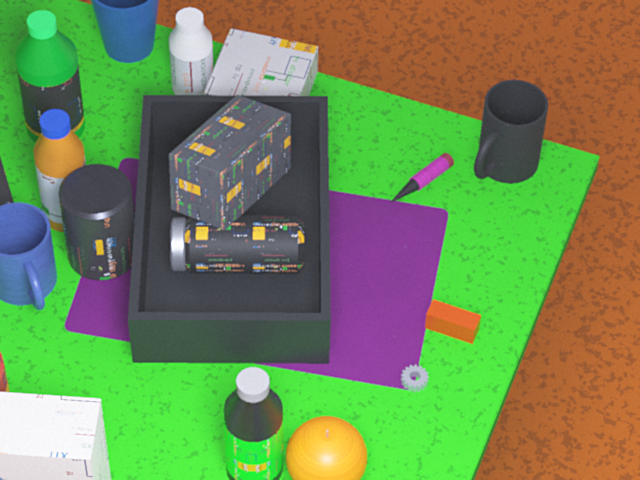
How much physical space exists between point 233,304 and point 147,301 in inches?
3.52

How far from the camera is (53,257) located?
198.8 centimetres

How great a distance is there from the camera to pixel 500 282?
202.7cm

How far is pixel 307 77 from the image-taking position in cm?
215.2

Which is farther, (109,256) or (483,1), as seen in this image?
(483,1)

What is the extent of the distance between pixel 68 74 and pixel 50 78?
0.070ft

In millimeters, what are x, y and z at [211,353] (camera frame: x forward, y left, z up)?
(1943, 110, -115)

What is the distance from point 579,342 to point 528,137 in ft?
2.795

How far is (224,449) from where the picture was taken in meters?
1.894

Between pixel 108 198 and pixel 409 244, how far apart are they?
1.089 feet

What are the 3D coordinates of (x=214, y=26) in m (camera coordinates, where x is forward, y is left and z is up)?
(3.239, 0.178, 0.359)

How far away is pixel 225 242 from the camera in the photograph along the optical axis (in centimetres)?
197.9

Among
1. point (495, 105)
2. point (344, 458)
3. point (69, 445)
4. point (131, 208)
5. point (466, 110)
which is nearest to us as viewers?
point (69, 445)

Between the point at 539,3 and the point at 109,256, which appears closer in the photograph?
the point at 109,256

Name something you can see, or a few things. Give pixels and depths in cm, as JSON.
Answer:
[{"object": "marker", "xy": [426, 175], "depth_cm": 209.5}, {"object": "block", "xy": [452, 321], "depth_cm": 196.3}]

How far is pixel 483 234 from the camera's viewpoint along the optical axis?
81.37 inches

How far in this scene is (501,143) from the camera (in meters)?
2.064

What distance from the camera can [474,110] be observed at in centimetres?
313.2
